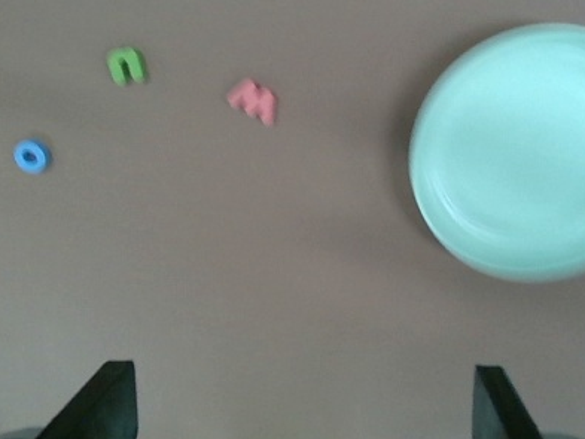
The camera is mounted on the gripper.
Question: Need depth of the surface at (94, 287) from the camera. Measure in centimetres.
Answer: It's about 53 cm away.

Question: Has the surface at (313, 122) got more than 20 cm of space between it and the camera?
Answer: Yes

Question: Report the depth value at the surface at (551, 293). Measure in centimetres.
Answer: 49 cm, roughly.

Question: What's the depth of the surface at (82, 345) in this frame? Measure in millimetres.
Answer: 562 mm or so.

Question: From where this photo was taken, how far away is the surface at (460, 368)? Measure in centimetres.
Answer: Its depth is about 53 cm.

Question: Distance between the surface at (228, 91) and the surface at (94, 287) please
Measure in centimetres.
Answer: Somewhere around 22 cm.

